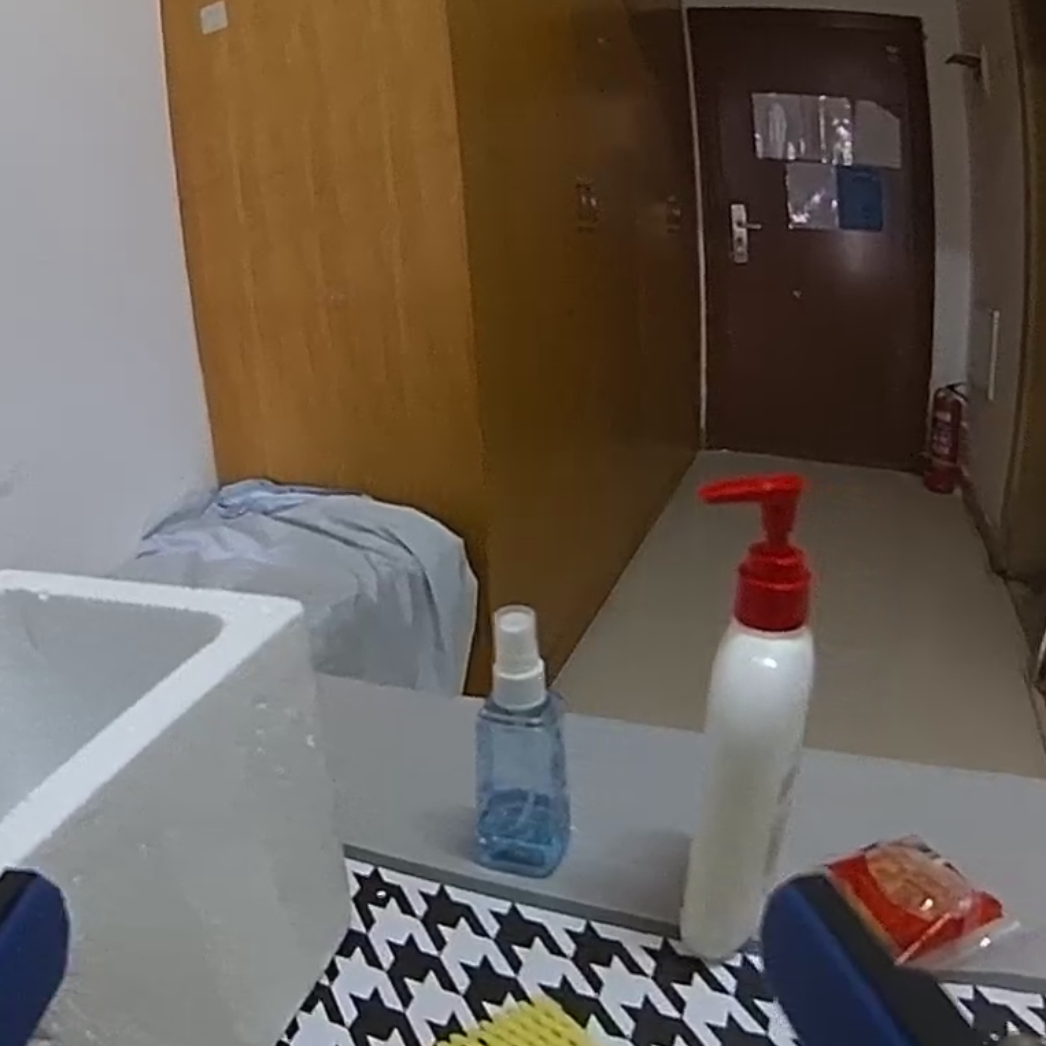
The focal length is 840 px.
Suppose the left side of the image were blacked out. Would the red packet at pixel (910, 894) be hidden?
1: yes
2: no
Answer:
2: no
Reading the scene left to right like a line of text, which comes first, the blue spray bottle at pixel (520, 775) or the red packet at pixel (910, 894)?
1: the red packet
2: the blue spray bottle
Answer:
2: the blue spray bottle
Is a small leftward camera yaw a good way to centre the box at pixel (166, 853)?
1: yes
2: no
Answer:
1: yes
